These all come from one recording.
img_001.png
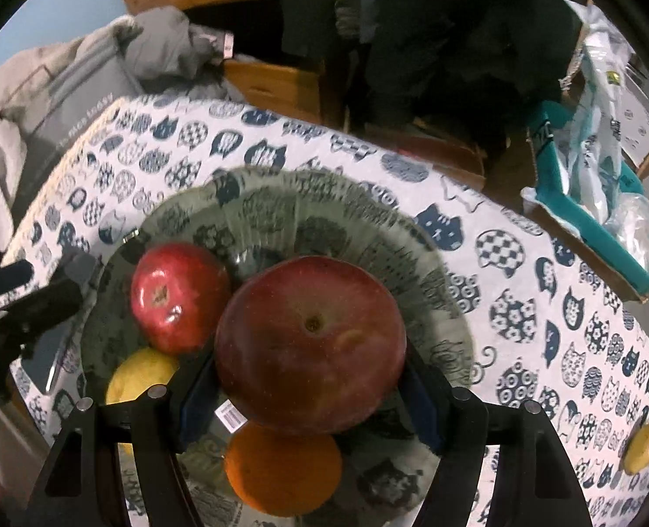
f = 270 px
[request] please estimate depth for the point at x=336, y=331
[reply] 84 mm.
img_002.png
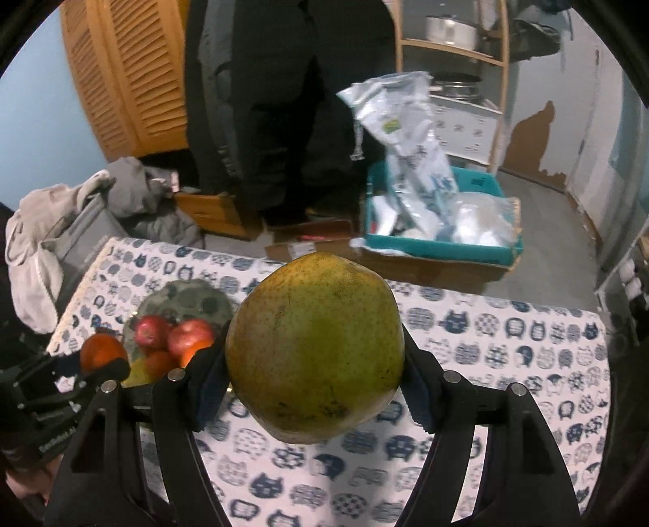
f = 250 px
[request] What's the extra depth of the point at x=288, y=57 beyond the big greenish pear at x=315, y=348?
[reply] 283 mm.
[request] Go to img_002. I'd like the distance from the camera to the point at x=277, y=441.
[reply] 230 mm.
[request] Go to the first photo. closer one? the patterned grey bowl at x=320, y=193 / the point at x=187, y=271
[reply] The point at x=187, y=271.
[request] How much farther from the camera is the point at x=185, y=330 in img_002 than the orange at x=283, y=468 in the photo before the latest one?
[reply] 198 mm.
